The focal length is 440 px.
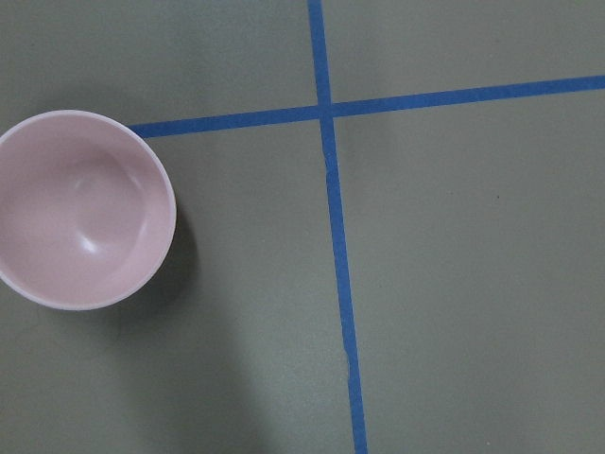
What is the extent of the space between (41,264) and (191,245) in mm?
100

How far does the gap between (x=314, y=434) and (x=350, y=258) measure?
0.471ft

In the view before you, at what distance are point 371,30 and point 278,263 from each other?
186 millimetres

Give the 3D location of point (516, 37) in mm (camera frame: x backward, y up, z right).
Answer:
(-329, 143, 162)

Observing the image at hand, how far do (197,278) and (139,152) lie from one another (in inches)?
3.99

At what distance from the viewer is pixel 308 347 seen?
34.0cm

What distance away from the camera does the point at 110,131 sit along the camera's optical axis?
11.08 inches

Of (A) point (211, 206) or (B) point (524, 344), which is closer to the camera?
(A) point (211, 206)

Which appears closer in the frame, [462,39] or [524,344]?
[462,39]

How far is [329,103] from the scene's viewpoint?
325 millimetres

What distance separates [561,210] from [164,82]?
1.045ft

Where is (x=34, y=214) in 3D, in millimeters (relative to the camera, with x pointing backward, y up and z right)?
(-302, 8, -186)

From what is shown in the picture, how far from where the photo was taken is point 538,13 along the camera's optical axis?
0.329m

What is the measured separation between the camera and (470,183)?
1.102ft

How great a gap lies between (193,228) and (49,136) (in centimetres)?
11.1

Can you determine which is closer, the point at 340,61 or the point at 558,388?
the point at 340,61

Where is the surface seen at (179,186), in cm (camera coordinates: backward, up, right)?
(-32.3, 2.9, -9.1)

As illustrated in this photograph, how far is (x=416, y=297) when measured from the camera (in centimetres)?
34.1

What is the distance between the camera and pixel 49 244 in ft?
1.001

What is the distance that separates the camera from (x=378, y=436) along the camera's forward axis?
34.9cm

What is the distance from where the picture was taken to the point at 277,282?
1.095ft
